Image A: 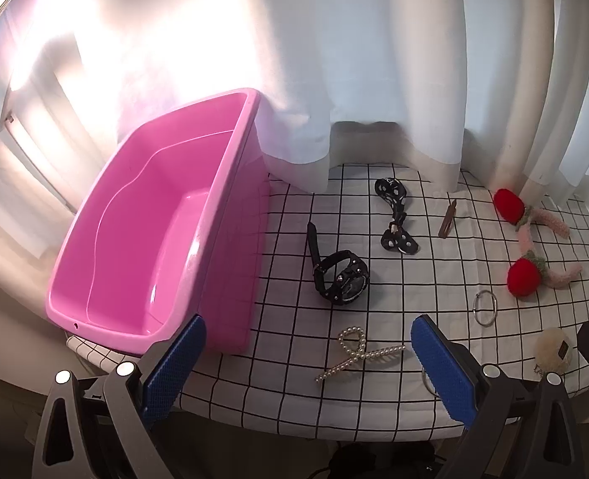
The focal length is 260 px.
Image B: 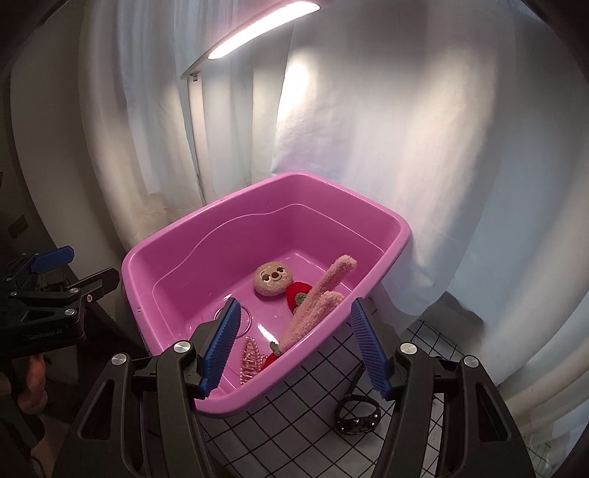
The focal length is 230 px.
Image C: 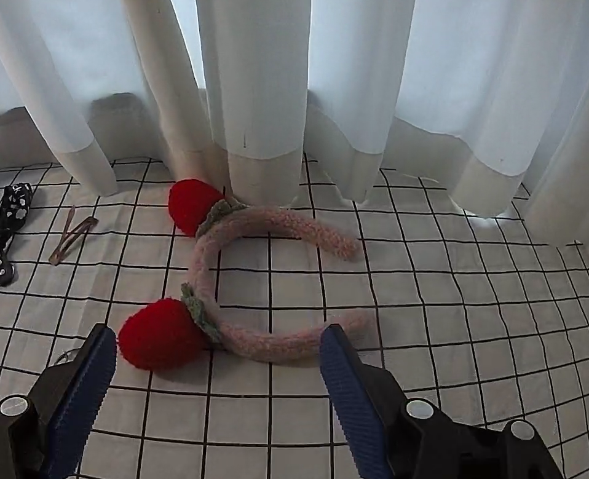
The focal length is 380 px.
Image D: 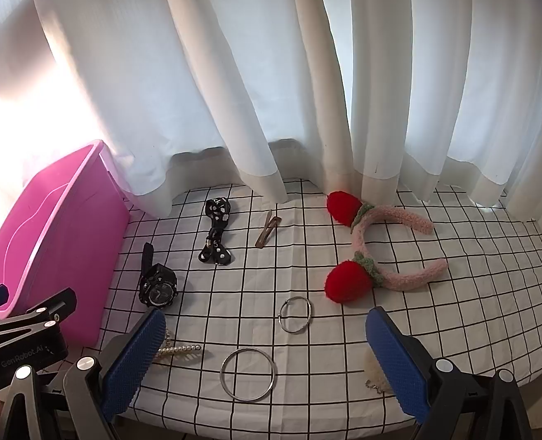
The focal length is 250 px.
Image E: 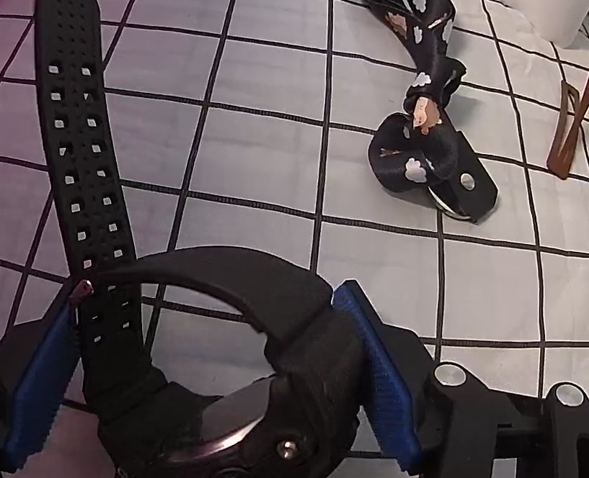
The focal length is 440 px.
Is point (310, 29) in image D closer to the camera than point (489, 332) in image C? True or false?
True

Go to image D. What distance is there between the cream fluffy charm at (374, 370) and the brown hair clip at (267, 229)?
27.1 cm

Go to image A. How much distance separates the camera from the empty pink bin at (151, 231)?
41.2 cm

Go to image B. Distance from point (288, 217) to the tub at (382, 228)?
19.7 cm

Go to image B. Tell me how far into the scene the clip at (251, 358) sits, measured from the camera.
29.4 cm

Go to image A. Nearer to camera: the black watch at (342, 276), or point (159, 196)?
The black watch at (342, 276)

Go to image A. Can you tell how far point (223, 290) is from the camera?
24.4 cm

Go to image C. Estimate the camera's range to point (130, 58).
33.1 cm

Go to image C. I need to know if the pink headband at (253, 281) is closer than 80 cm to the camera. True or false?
True

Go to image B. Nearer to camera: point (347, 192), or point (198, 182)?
Point (347, 192)

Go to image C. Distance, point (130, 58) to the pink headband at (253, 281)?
25.7 cm

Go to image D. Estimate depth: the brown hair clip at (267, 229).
42.1 cm

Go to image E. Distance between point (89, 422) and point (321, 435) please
8.3 cm

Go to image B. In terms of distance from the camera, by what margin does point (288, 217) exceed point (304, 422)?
19.5 cm

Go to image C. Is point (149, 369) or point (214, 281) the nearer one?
Point (149, 369)

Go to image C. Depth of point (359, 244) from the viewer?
37.7 cm

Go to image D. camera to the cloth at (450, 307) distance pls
29.2 cm

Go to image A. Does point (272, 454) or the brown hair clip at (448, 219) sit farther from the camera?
Point (272, 454)

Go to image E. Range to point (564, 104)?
19.6 cm

